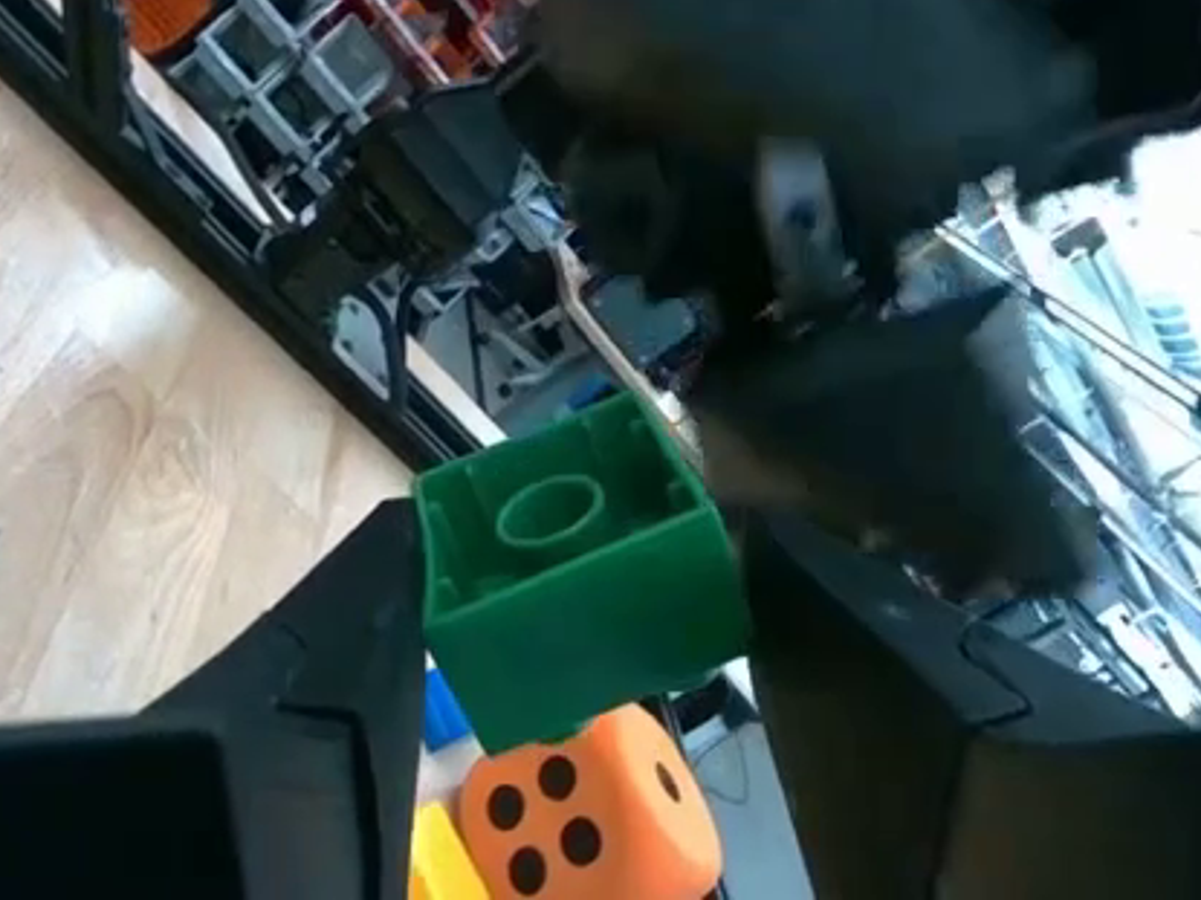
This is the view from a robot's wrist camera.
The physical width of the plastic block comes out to 3.2 centimeters.
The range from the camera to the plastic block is 9.4 centimeters.
